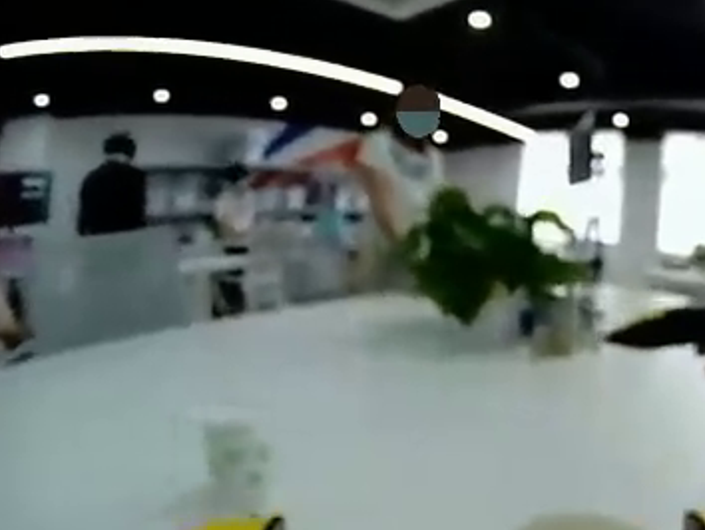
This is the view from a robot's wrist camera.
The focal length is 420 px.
1. What's the length of the vector from the spot at (188,150) to the white table at (391,427)?
[A] 7.76 metres
[B] 5.24 metres
[C] 2.39 metres
[D] 3.54 metres
B
2. Who's farther from the camera here, the spot at (375,162) or the white table at (391,427)?
[A] the white table at (391,427)
[B] the spot at (375,162)
B
3. Is the spot at (457,104) in front of the spot at (598,457), as seen from the camera?
[A] Yes
[B] No
B
4. What's the camera depth reading for the spot at (465,126)?
[A] 6.61 metres
[B] 9.34 metres
A
5. Does the spot at (188,150) or the spot at (439,407) sit farther from the camera?
[A] the spot at (188,150)
[B] the spot at (439,407)
A
6. what depth is the spot at (301,267) at
[A] 1.71 metres
[B] 0.53 metres
[C] 3.08 metres
[D] 0.95 metres
C
